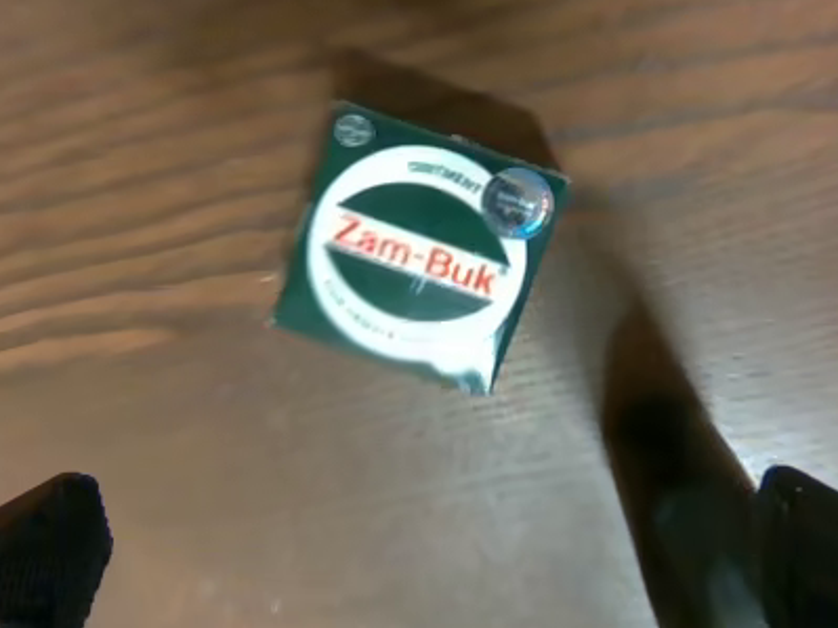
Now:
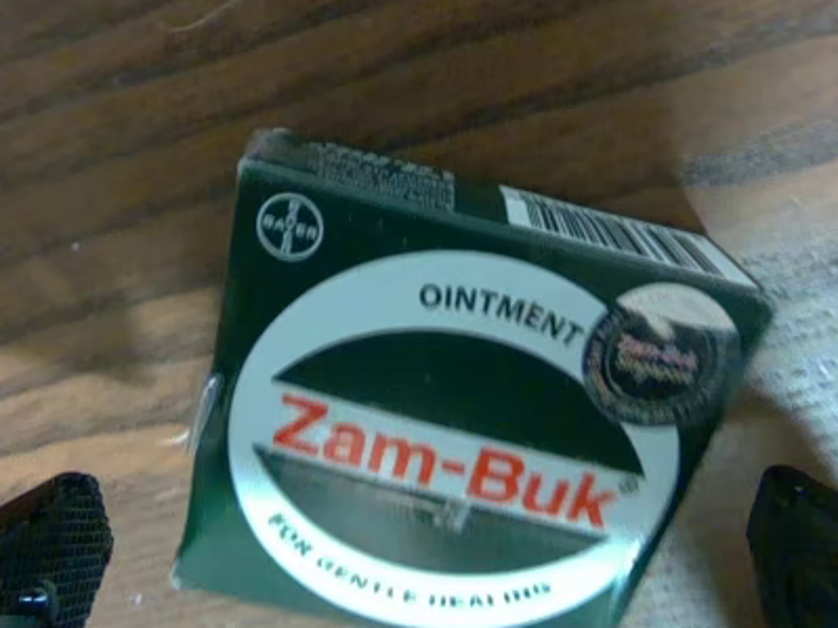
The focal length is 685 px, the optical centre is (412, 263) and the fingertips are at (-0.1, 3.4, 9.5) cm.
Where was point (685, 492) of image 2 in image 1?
[531, 278]
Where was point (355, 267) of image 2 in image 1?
[380, 151]
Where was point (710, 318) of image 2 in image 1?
[540, 185]
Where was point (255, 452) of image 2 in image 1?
[322, 245]
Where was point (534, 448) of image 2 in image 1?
[457, 248]
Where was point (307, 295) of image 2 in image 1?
[357, 163]
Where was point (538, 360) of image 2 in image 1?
[461, 200]
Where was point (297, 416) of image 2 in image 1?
[346, 225]
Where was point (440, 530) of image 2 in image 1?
[410, 293]
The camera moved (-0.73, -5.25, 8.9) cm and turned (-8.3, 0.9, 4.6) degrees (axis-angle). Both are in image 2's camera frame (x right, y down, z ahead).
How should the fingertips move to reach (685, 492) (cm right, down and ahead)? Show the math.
In image 1: (531, 278)
Lens distortion: small
With the camera's turn undone = (531, 278) rotated by (8.3, -0.9, -4.6) degrees = (518, 169)
Shift in y = 169 - 492 = -323 px
Pixels from centre = 169 - 263 = -94 px
Depth = (focal length * move down - pixels from centre * move ahead) / shift = (685 * (-5.25) - (-94) * 8.9) / (-323) = (-3596.25 - (-836.6)) / (-323) = -2759.65 / (-323) = 8.5 cm
Right of the camera = (x - centre x) * depth / focal length = (685 - 412) * 8.5 / 685 = 3.4 cm
Down from the camera = (y - centre y) * depth / focal length = (492 - 263) * 8.5 / 685 = 2.8 cm
From the fingertips = (right, down, depth) - fingertips = (3.4, 2.8, 8.5) - (-0.1, 3.4, 9.5) = (3.5, -0.6, -1.0) cm
Would the fingertips close on that exact spot? maybe
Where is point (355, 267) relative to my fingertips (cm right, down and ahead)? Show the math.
In image 1: (380, 151)
Lens distortion: small
With the camera's turn undone = (380, 151) rotated by (8.3, -0.9, -4.6) degrees = (355, 49)
Shift in y = 49 - 267 = -218 px
Pixels from centre = 49 - 263 = -214 px
Depth = (focal length * move down - pixels from centre * move ahead) / shift = (685 * (-5.25) - (-214) * 8.9) / (-218) = (-3596.25 - (-1904.6)) / (-218) = -1691.65 / (-218) = 7.8 cm
Right of the camera = (x - centre x) * depth / focal length = (355 - 412) * 7.8 / 685 = -0.6 cm
Down from the camera = (y - centre y) * depth / focal length = (267 - 263) * 7.8 / 685 = 0.0 cm
From the fingertips = (right, down, depth) - fingertips = (-0.6, 0.0, 7.8) - (-0.1, 3.4, 9.5) = (-0.5, -3.4, -1.7) cm
Would the fingertips close on that exact spot? no
